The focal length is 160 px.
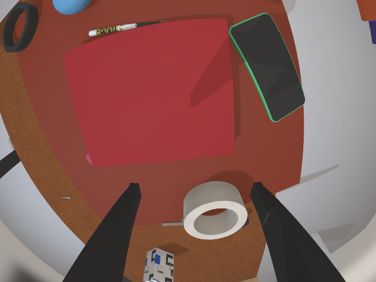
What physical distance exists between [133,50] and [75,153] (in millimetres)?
203

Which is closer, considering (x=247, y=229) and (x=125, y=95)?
(x=125, y=95)

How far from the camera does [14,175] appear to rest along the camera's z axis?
1.023 metres

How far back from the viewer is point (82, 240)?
0.364 m

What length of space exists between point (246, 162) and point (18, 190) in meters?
2.321

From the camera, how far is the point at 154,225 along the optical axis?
318 millimetres

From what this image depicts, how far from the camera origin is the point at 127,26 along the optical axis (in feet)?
0.526

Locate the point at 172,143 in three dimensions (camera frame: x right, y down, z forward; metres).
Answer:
(-0.018, 0.003, 0.202)

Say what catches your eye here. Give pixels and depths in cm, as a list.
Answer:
- pen (119, 28): 16.0 cm
- hex key (174, 223): 30.9 cm
- box (155, 93): 17.6 cm
- phone (268, 64): 18.6 cm

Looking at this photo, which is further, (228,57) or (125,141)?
(125,141)

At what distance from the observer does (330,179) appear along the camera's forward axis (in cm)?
113.4

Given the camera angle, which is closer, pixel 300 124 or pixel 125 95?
pixel 125 95

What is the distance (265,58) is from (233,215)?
0.263 meters

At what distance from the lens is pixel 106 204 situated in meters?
0.290

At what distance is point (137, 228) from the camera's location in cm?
32.3

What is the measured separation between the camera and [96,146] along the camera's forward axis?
200 mm

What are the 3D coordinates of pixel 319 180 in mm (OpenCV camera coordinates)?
(1196, 352, 1123)

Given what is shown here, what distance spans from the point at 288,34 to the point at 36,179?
1.881 feet
